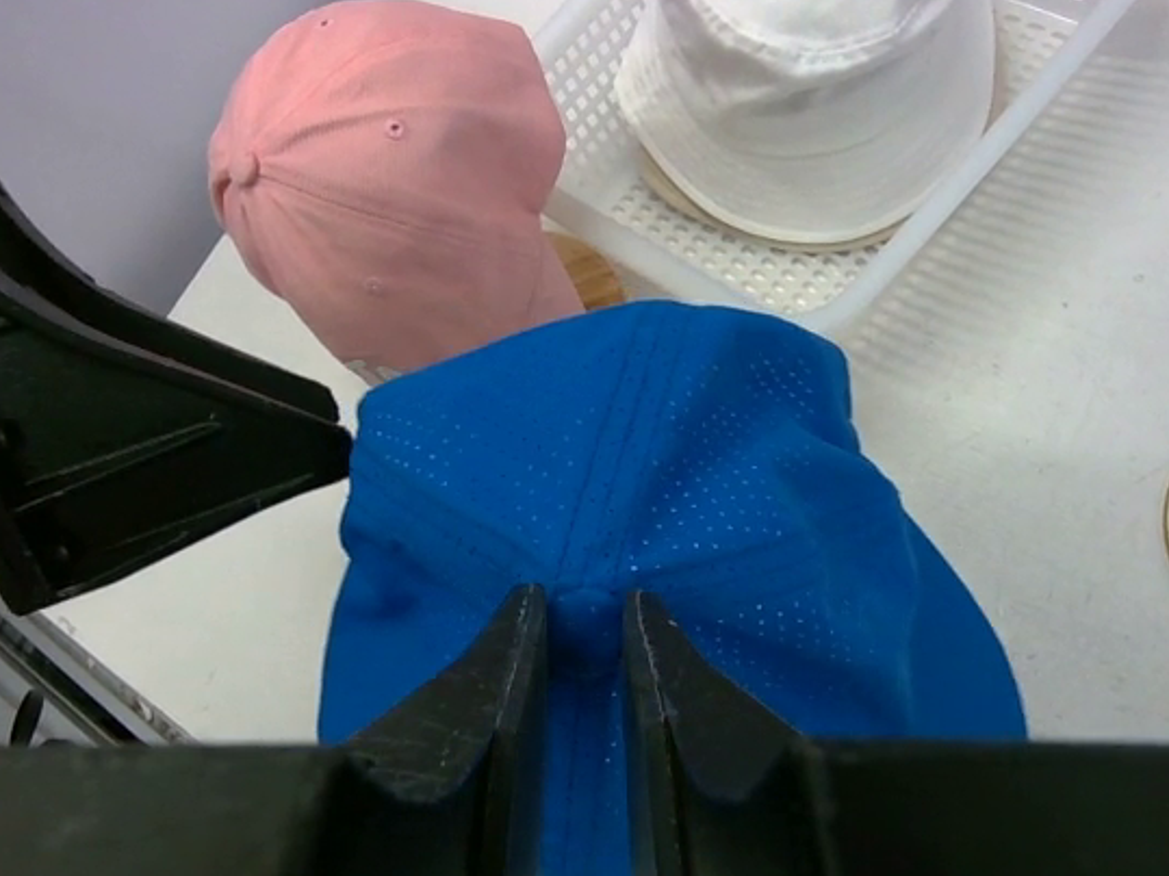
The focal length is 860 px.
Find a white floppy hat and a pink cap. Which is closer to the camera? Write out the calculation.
White floppy hat: pixel (810, 66), depth ≈ 40.6 cm
Pink cap: pixel (387, 174), depth ≈ 34.1 cm
Compare the depths: 34.1 < 40.6
Closer: pink cap
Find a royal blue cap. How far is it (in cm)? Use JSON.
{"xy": [636, 467], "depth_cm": 16.2}
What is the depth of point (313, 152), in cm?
34.2
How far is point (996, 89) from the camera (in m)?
0.501
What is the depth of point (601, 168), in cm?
56.0
